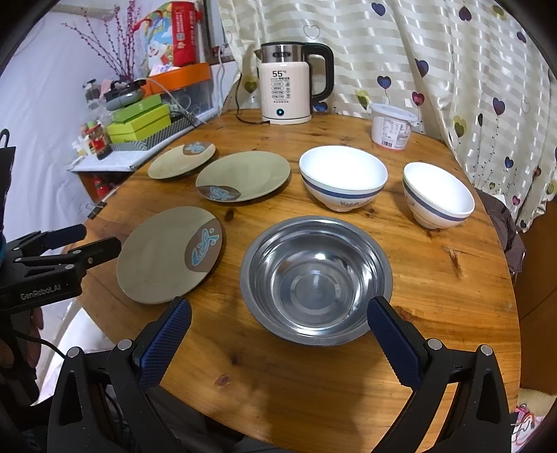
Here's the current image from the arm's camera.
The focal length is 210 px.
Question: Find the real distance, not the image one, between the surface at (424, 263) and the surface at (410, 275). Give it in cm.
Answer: 3.0

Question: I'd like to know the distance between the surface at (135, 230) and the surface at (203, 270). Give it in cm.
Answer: 14.5

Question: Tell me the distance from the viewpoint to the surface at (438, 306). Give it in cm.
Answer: 17.3

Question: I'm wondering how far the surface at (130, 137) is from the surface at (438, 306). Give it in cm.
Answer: 81.7

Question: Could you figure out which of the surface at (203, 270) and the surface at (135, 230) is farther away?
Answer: surface at (135, 230)

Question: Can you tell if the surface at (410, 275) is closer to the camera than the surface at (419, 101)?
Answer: yes

